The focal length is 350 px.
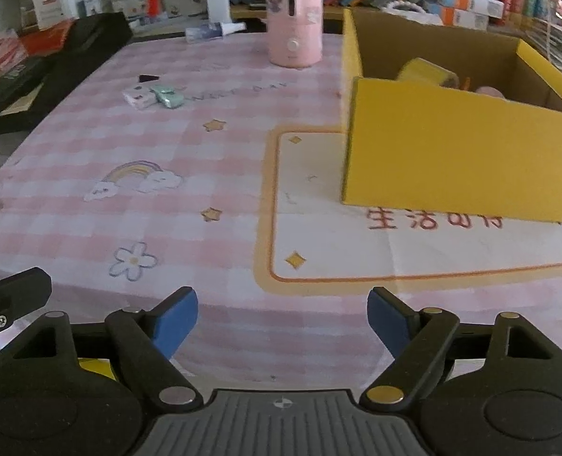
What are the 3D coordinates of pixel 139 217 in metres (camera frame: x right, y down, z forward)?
(-0.126, -0.008, 0.297)

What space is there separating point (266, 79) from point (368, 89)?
0.294m

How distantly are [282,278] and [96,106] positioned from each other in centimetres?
39.7

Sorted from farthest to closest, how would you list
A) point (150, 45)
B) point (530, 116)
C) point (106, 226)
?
point (150, 45)
point (106, 226)
point (530, 116)

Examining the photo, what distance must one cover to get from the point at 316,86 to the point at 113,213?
1.026ft

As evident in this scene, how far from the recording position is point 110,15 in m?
0.621

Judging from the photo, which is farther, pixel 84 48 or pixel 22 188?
pixel 84 48

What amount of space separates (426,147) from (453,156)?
0.96 inches

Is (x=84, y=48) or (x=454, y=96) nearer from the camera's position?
(x=454, y=96)

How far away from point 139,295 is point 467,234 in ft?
0.885

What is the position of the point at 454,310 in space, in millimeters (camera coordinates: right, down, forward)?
(125, 61, 230)

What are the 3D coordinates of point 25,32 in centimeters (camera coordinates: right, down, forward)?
(-75.9, -56.3, 71.9)

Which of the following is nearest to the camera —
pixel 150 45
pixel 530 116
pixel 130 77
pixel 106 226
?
pixel 530 116

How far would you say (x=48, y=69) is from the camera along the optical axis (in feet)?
1.676

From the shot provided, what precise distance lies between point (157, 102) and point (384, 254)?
0.358 meters

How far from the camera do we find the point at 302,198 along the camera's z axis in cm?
30.7

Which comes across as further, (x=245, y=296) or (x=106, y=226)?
(x=106, y=226)

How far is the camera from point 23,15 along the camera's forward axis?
744 millimetres

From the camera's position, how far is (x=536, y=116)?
0.203m

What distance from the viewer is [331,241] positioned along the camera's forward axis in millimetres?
276

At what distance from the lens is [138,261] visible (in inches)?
10.42

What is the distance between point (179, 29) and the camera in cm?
69.8

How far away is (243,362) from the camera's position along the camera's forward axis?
0.273 meters
